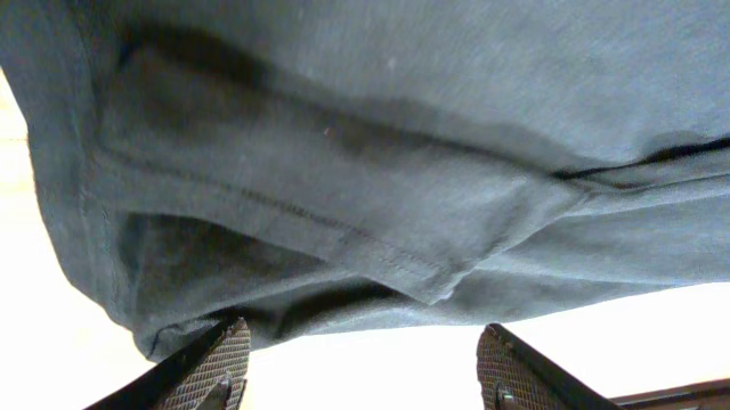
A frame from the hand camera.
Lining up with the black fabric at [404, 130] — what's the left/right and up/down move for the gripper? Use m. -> right by 0.016, then up by 0.034
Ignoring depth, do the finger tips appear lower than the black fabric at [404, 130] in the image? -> yes
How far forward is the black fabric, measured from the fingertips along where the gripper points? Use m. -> 0.077
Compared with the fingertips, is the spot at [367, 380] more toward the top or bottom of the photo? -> bottom
